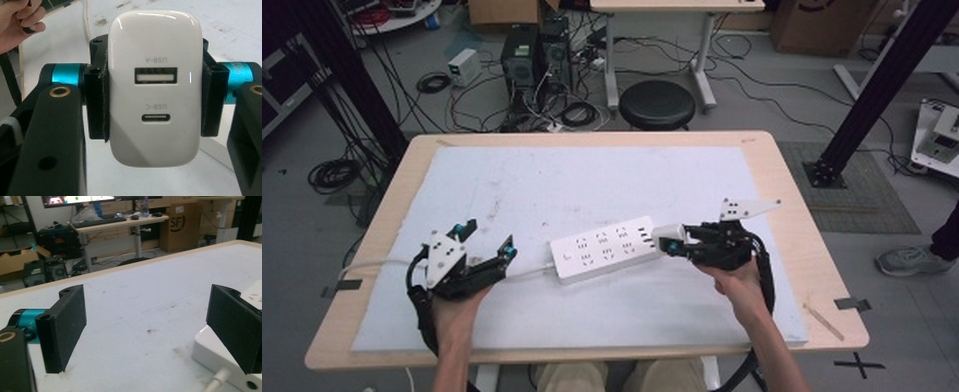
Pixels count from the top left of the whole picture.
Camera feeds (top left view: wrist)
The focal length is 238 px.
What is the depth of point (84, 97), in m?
0.09
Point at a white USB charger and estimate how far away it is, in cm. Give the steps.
Location: (154, 85)
Opposite edges: (155, 10), (155, 165)
Apparent span = 165 - 10 = 155 px
Actual span: about 5.9 cm
Distance from the camera = focal length * actual span / apparent span = 238 * 5.9 / 155 = 9.1 cm
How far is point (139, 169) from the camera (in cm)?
21.3
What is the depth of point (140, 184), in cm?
20.3
